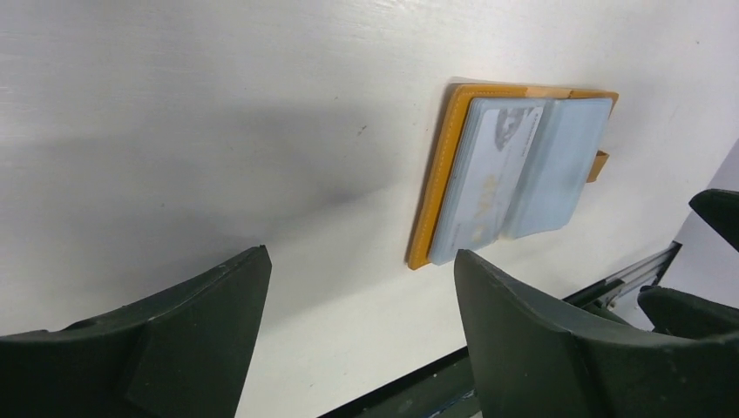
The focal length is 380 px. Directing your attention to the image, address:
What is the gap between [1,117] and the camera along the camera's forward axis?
92mm

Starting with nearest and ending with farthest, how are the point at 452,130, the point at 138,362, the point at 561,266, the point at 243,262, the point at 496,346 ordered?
the point at 138,362 → the point at 496,346 → the point at 243,262 → the point at 452,130 → the point at 561,266

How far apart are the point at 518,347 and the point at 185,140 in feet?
0.365

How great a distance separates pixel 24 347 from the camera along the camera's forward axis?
0.046 metres

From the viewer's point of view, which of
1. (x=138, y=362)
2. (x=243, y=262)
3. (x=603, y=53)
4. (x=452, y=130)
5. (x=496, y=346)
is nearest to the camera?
(x=138, y=362)

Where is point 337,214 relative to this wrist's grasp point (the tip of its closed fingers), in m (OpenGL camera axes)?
(-0.012, 0.016, -0.021)

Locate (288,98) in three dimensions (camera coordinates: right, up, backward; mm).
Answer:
(-30, 40, -131)

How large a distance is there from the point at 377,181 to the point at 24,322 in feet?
0.440

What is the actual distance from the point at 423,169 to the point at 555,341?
0.427 ft

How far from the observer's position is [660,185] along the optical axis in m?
0.428

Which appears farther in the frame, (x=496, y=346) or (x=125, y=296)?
(x=125, y=296)

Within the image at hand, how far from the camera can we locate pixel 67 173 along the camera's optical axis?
10.5 centimetres

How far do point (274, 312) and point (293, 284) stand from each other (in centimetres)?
1.6

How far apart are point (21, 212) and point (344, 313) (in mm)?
143

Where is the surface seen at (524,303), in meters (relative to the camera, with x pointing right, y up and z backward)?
(0.035, -0.021, -0.089)

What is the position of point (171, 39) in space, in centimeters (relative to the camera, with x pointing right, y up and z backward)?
(-5.6, 4.8, -10.4)

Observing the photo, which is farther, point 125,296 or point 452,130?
point 452,130

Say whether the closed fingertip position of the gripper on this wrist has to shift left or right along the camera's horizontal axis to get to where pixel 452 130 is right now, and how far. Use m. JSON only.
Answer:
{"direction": "right", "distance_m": 0.041}

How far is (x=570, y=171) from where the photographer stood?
0.823ft

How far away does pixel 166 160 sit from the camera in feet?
0.387

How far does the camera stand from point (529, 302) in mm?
89

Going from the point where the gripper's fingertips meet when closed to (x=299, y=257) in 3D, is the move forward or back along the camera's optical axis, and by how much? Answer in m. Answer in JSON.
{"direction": "forward", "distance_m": 0.020}

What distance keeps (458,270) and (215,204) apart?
9.2 cm

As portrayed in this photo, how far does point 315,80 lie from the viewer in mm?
134

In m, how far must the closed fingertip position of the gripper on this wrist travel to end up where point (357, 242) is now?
0.037

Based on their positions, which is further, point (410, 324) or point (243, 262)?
point (410, 324)

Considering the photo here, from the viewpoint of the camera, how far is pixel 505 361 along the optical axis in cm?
9.2
